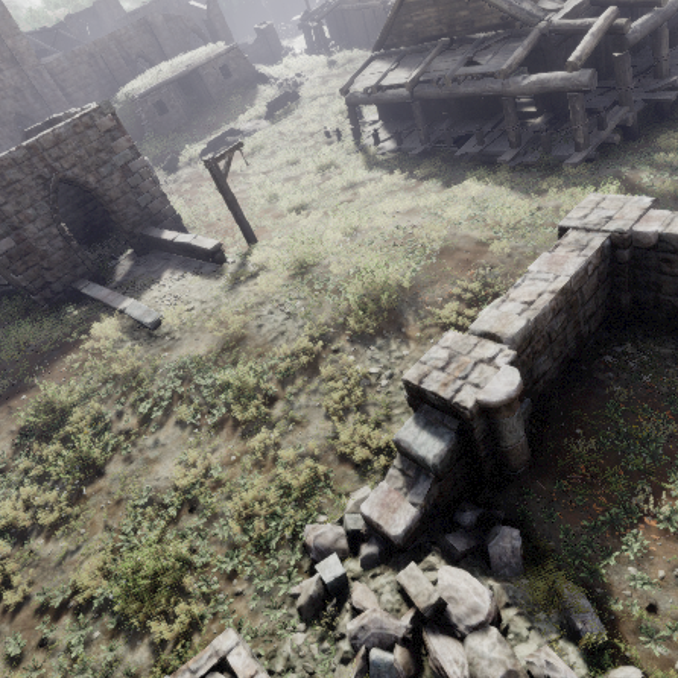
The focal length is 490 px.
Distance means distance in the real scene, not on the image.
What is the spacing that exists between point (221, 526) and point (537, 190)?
12283 mm

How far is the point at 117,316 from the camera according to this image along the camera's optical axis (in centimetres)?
1390

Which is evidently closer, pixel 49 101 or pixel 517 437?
pixel 517 437

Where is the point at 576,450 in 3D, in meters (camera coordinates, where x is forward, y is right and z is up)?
(8.08, 3.79, -1.74)

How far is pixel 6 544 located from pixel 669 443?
12020 mm

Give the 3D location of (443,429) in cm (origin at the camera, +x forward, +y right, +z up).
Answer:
(753, 156, -132)

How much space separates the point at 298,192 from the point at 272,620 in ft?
50.5

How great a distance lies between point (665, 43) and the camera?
605 inches

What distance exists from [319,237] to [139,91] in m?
21.4

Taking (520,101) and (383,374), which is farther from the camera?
(520,101)

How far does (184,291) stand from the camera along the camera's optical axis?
47.3 feet

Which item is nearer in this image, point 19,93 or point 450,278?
point 450,278

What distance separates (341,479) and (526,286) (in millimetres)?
4753

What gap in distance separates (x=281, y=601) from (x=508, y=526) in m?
3.48

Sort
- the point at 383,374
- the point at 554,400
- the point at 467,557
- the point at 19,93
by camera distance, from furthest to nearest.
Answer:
the point at 19,93, the point at 383,374, the point at 554,400, the point at 467,557

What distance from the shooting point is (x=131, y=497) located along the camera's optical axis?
390 inches

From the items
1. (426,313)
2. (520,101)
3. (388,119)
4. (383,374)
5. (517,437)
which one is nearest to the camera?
(517,437)

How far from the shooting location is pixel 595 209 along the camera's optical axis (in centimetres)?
953

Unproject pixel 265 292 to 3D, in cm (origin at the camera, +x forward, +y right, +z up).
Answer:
(1328, -204, 132)

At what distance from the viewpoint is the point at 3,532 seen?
391 inches

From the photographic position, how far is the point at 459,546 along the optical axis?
707cm

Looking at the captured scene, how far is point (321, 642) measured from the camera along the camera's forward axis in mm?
7021

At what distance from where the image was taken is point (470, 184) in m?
15.5
